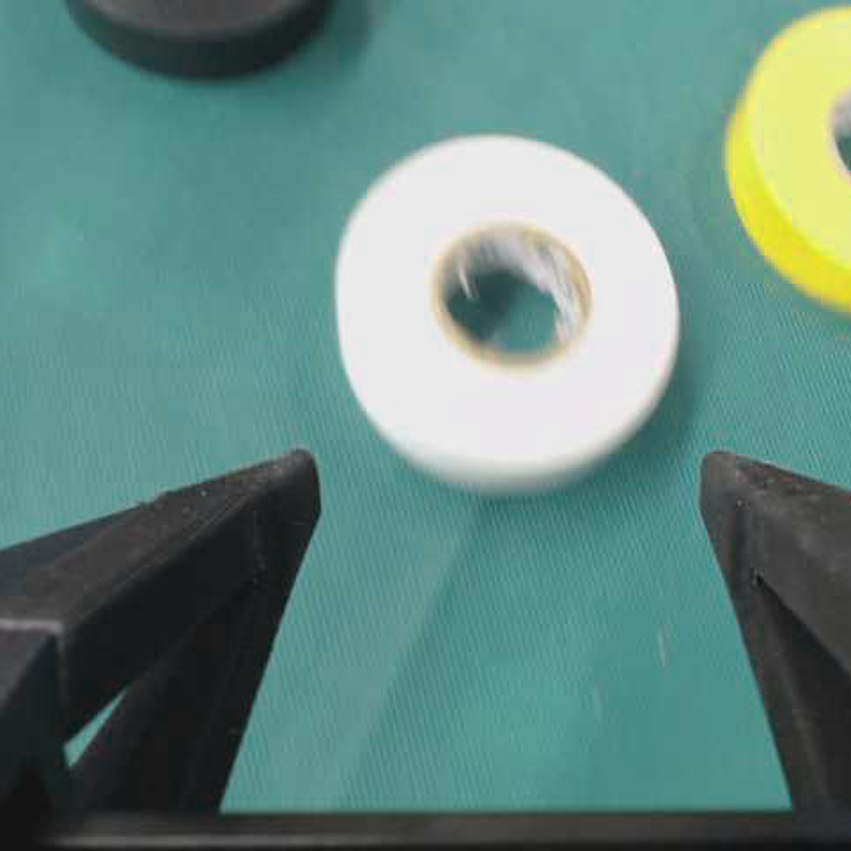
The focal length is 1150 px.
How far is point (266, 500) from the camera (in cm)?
13.2
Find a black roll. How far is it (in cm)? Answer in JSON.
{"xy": [192, 27], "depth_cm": 26.8}
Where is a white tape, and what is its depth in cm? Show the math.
Location: (626, 327)
Edge pixels: (335, 313), (678, 313)
Size in pixels = 678 - 335 = 343 px
Real size ~ 7.7 cm
Depth = focal length * real size / size in pixels = 1150 * 7.7 / 343 = 25.8 cm
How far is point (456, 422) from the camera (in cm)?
24.7
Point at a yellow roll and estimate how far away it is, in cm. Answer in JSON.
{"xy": [804, 197], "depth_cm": 28.0}
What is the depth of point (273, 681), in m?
0.242
